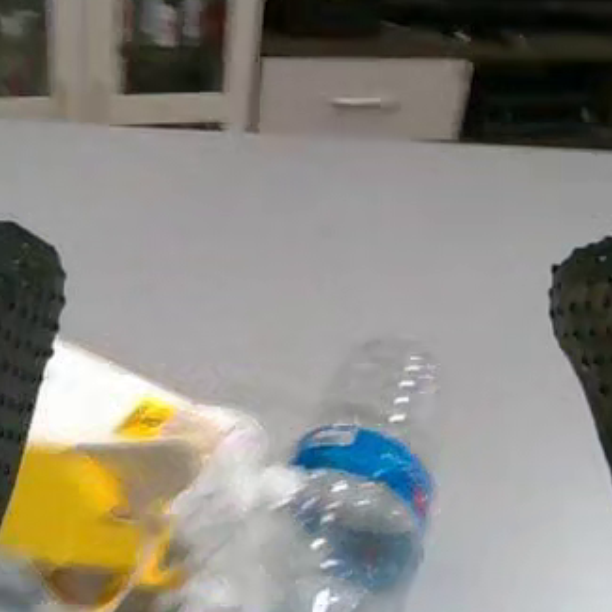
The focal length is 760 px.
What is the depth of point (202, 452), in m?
0.24
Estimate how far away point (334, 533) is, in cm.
23.7
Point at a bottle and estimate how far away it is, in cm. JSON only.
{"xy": [349, 552], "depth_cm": 23.5}
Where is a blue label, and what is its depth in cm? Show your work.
Location: (362, 452)
Endpoints: (307, 434), (431, 493)
Span in the image = √((431 - 307)² + (493 - 434)²) = 137 px
Actual span ≈ 4.8 cm
Depth = focal length × actual span / span in the image = 760 × 4.8 / 137 = 26.6 cm
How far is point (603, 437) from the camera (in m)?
0.09
